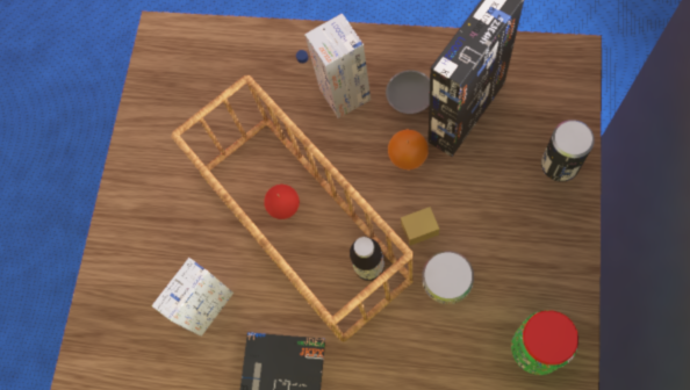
**Question:** Tell me the distance from the camera to the can at (567, 150).
A: 1126.9 centimetres
B: 250.2 centimetres
C: 117.9 centimetres
D: 531.0 centimetres
**Answer:** C: 117.9 centimetres

**Question:** What's the depth to the jar at (545, 342)?
A: 197.6 centimetres
B: 107.6 centimetres
**Answer:** B: 107.6 centimetres

**Question:** Guess how far pixel (383, 195) is from the lens.
A: 1071.8 centimetres
B: 532.2 centimetres
C: 264.3 centimetres
D: 131.2 centimetres
**Answer:** D: 131.2 centimetres

